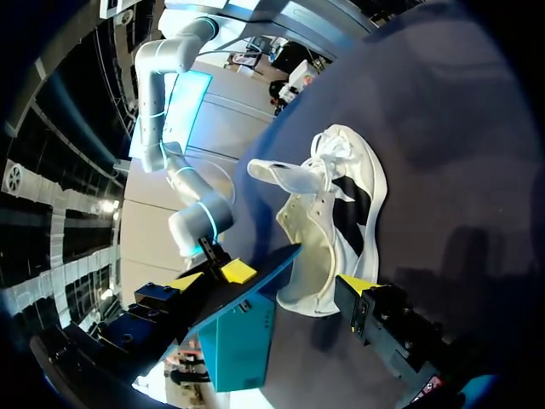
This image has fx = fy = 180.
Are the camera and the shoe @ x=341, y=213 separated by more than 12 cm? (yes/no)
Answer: yes
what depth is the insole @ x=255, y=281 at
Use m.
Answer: 0.157 m
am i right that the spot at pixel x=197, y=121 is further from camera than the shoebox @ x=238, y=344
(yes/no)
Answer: yes
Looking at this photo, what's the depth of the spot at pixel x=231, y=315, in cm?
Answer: 34.1 cm
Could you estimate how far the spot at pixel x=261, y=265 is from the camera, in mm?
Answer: 198 mm
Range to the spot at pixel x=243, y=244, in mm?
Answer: 681 mm
